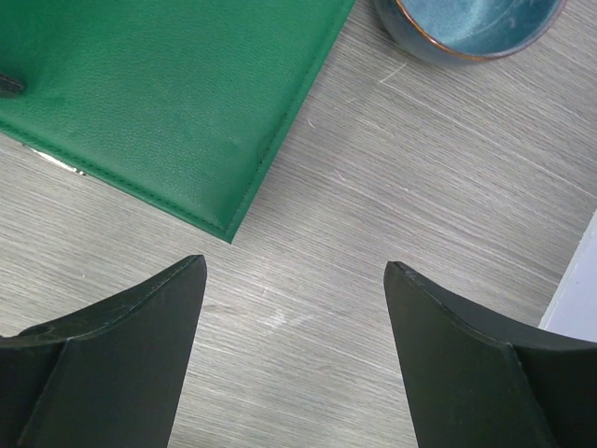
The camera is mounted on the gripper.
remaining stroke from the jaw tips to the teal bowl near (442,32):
22.7 cm
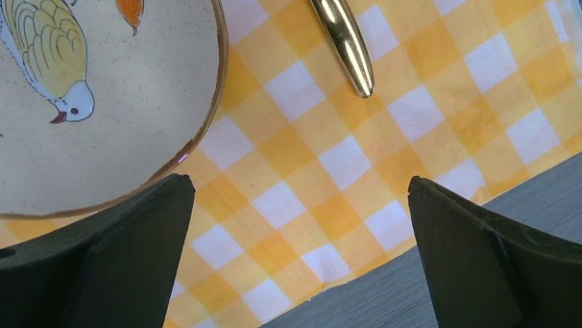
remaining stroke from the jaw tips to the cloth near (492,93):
7.5 cm
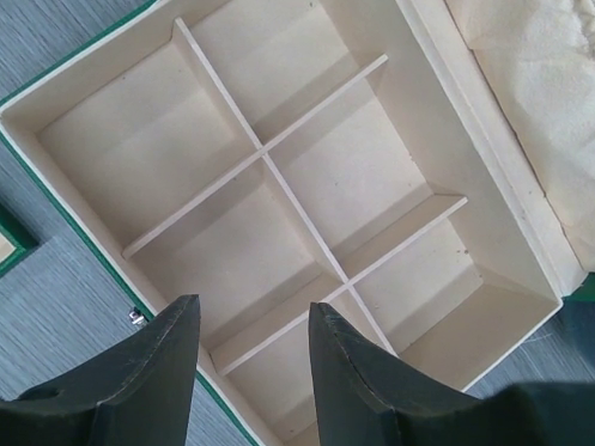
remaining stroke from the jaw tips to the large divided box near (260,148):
9.6 cm
